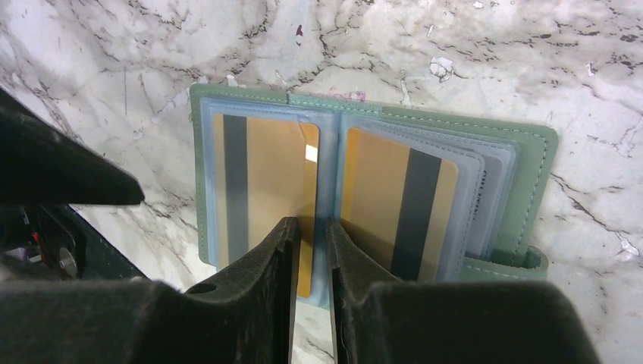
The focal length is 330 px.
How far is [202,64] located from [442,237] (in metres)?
0.145

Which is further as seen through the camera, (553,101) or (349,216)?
(349,216)

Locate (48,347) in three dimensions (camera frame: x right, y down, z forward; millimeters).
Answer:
(-25, 15, 30)

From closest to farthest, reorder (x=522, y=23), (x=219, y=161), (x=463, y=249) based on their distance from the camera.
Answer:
(x=522, y=23), (x=463, y=249), (x=219, y=161)

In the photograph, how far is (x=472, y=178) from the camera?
114 millimetres

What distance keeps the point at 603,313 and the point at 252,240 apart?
0.143m

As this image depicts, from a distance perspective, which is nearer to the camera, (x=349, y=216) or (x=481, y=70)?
(x=481, y=70)

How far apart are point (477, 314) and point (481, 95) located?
0.098 meters

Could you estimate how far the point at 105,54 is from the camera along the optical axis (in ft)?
0.701

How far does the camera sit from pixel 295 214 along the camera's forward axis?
154 mm

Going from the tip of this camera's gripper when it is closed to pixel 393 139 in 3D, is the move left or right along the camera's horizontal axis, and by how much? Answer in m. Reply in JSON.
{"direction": "right", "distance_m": 0.032}

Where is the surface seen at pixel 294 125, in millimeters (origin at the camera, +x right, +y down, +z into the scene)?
(-12, -25, 143)

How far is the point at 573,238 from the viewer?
0.107m

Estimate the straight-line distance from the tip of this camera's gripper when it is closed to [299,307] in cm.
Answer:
5.8

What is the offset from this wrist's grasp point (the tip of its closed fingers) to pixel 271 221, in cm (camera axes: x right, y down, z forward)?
(-2.0, 0.0, 1.1)

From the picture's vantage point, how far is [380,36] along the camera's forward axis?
122 millimetres

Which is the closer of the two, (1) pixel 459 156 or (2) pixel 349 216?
(1) pixel 459 156

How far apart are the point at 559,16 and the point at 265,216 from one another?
13.4cm

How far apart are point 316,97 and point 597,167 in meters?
0.102

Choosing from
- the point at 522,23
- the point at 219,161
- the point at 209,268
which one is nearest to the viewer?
the point at 522,23

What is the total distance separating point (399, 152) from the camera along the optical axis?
0.408ft

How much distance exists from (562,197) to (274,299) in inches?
3.77

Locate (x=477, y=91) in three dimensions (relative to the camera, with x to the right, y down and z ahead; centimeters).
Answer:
(5.2, -3.1, 11.1)

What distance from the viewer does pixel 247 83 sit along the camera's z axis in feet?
0.523

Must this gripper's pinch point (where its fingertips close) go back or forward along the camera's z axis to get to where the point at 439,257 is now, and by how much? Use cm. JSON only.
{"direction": "back", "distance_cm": 2.5}

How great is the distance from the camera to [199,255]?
0.209m

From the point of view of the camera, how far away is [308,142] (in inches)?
5.59
